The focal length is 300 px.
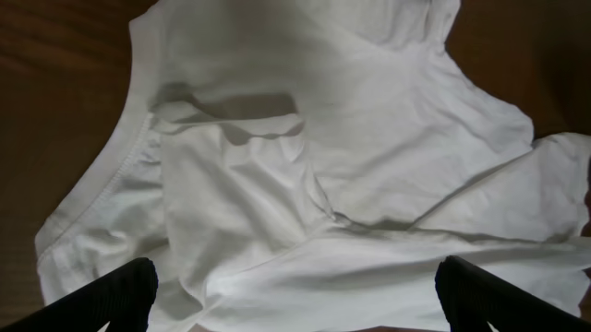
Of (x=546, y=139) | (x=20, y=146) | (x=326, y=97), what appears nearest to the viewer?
(x=20, y=146)

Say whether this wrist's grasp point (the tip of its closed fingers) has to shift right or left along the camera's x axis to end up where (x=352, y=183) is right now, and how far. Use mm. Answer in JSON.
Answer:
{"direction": "right", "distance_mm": 54}

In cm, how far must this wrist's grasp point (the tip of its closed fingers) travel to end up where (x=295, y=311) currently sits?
20.5

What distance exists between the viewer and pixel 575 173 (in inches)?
16.99

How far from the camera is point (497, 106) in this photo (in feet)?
1.187

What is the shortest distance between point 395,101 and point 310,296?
213 mm

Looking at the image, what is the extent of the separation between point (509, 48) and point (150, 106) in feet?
1.402

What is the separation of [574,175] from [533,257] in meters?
0.144

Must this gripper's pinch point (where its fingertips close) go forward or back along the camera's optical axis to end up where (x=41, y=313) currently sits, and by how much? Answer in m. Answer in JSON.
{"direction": "back", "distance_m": 0.035}

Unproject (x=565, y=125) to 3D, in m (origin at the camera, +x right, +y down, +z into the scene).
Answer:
(0.385, -0.058, 0.427)

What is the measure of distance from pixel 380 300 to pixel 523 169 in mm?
250

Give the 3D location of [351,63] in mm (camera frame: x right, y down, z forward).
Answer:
(52, -102, 294)

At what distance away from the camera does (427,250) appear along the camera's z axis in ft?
1.039

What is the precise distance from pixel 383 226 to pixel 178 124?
8.61 inches

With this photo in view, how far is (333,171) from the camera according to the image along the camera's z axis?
0.944ft

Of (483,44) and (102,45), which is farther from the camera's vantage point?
(483,44)

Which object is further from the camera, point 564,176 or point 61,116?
point 564,176

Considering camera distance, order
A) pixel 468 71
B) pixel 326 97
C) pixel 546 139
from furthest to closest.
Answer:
1. pixel 546 139
2. pixel 468 71
3. pixel 326 97

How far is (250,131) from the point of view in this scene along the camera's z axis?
0.257 meters

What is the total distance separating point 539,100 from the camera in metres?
0.405

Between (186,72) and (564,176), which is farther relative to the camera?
(564,176)

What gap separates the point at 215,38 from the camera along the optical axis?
0.246 metres

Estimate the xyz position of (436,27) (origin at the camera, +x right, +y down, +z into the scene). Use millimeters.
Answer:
(153, -154, 329)

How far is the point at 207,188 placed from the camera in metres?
0.227

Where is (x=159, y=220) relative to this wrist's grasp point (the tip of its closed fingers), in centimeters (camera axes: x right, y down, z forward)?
(-10.5, 0.8, 13.3)

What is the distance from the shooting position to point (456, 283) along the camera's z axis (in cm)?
8.4

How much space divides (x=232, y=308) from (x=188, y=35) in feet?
0.749
